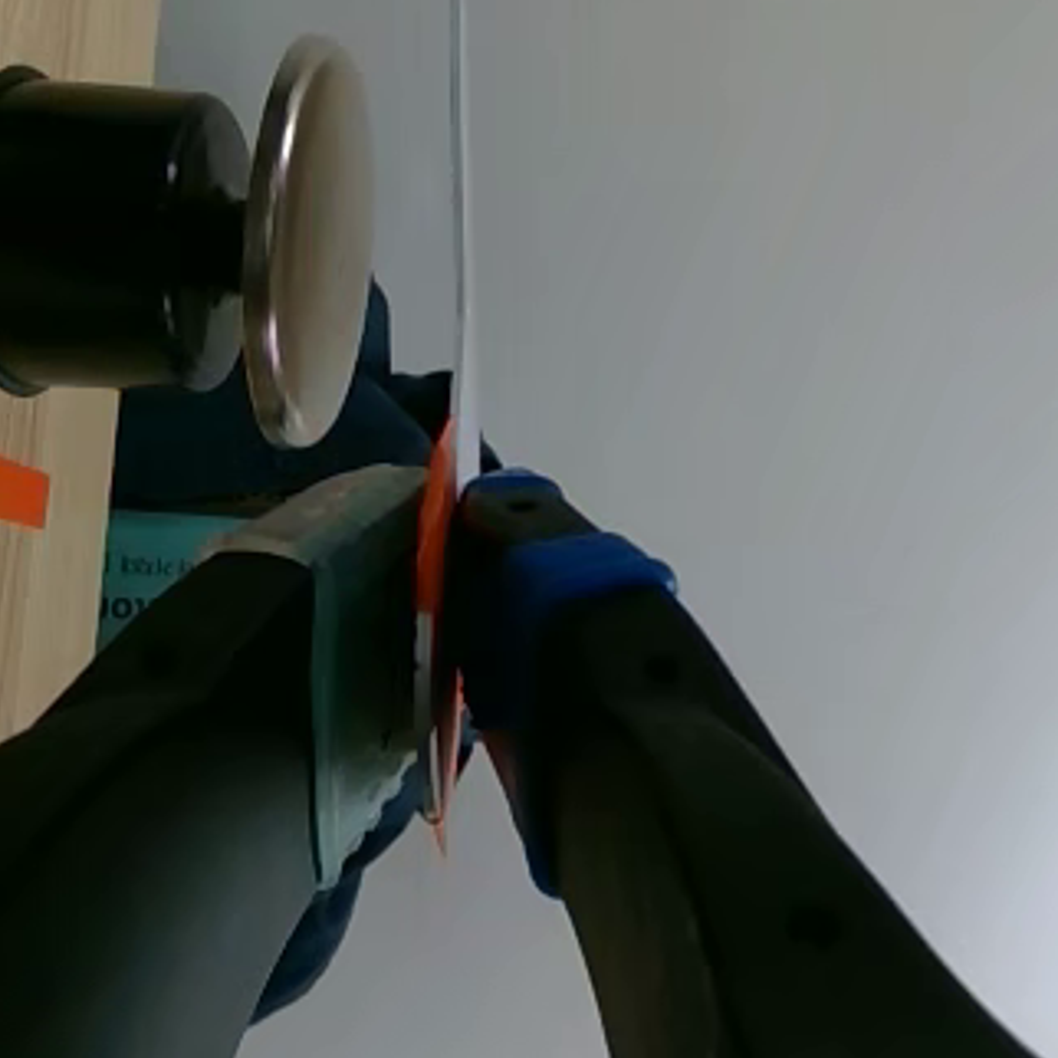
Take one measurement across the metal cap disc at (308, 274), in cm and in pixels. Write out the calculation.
True size: about 4.7 cm
Endpoints: (308, 37), (308, 445)
Apparent size = 445 - 37 = 408 px
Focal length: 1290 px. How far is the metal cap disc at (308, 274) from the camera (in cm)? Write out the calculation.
Distance = focal length * true size / apparent size = 1290 * 4.7 / 408 = 14.9 cm
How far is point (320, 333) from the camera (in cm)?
15.9
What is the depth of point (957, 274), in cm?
100.7
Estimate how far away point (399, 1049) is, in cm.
166.8
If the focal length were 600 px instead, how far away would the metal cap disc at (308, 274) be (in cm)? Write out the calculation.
Distance = focal length * true size / apparent size = 600 * 4.7 / 408 = 6.9 cm
